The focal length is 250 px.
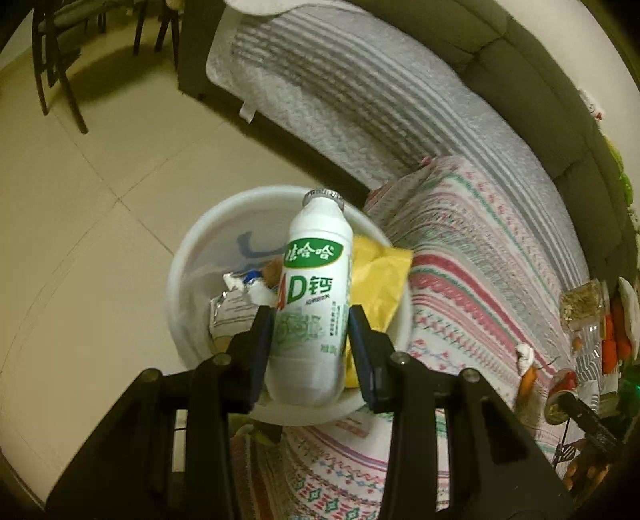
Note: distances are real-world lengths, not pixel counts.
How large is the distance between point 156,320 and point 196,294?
0.282m

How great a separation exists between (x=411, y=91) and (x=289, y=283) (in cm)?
40.6

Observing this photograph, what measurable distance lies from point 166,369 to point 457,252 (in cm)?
47.9

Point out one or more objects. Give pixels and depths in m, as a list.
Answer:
- white drink bottle (316, 256): 0.117 m
- white bin (188, 248): 0.158 m
- yellow wrapper (380, 276): 0.187 m

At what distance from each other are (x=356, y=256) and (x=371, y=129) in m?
0.333

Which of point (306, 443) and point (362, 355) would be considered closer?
point (362, 355)

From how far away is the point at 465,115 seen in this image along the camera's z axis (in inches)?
13.74

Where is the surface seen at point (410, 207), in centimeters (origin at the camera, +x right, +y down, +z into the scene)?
(14.6, -6.5, 33.5)

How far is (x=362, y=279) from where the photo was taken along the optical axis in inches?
7.32

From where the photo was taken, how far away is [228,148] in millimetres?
576

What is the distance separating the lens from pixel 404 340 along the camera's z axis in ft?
0.561

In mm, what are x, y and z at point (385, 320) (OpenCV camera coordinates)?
(57, 52, 177)

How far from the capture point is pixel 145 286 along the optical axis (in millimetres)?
389

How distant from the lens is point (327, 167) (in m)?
0.547

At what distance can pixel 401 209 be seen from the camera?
0.385 metres

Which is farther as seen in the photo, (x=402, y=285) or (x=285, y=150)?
(x=285, y=150)

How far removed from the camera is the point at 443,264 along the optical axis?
21.9 centimetres

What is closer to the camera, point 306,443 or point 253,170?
point 306,443
